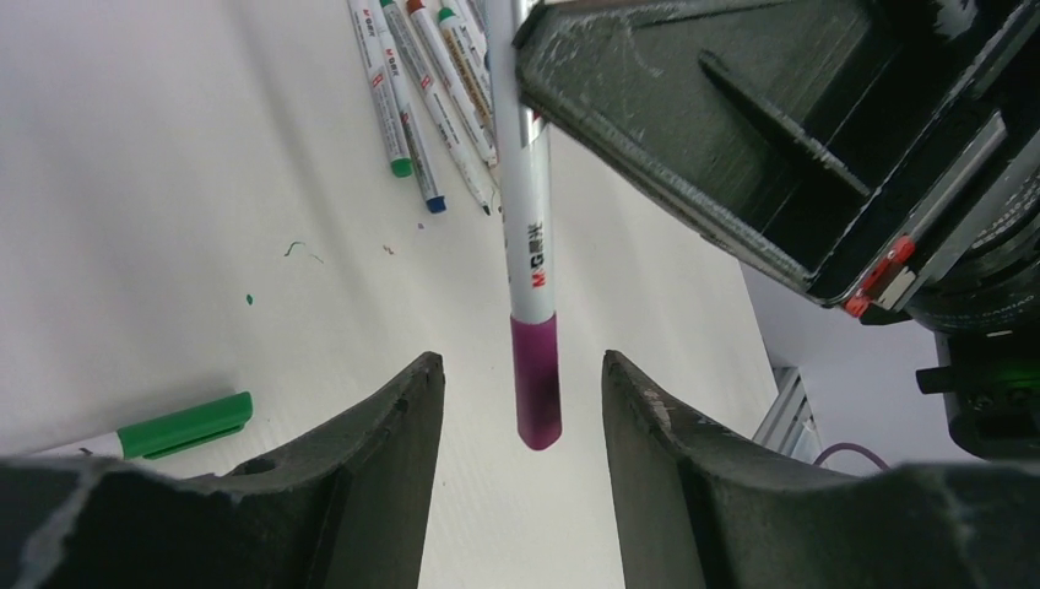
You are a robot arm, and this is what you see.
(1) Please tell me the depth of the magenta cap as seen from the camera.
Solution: about 129 mm
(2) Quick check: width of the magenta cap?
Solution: about 11 mm
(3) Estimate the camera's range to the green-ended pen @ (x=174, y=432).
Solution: about 182 mm
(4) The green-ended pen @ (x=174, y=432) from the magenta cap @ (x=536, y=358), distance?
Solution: about 139 mm
